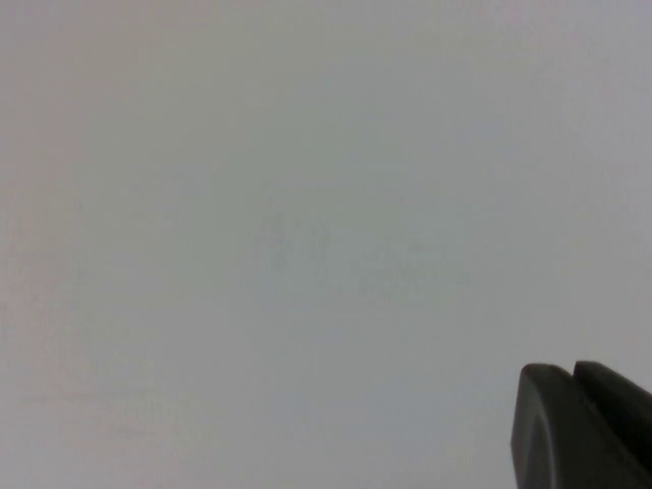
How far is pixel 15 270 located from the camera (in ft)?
1.34

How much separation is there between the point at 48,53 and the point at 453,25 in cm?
26.0

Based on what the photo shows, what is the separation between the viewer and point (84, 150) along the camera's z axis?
40.4 centimetres

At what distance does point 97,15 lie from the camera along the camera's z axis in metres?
0.40

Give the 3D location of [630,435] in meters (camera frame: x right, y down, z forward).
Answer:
(0.045, 0.027, 0.092)

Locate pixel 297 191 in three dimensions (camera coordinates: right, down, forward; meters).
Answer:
(-0.020, -0.039, 0.405)

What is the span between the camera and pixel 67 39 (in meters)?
0.40

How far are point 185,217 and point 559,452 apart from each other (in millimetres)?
349

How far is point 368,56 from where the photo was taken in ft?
1.31

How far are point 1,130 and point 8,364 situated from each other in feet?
0.50

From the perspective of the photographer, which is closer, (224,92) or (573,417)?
(573,417)

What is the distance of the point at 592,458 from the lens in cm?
8.1

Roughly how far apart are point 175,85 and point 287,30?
80mm

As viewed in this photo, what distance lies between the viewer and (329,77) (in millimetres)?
401

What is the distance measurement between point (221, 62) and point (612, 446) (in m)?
0.37

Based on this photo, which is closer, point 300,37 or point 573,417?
point 573,417

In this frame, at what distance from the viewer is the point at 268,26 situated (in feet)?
1.31

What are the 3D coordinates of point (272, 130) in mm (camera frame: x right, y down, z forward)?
(-36, -78, 403)

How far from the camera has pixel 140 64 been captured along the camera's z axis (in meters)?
0.40

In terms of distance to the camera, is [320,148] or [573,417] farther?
[320,148]

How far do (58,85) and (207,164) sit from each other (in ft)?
0.35
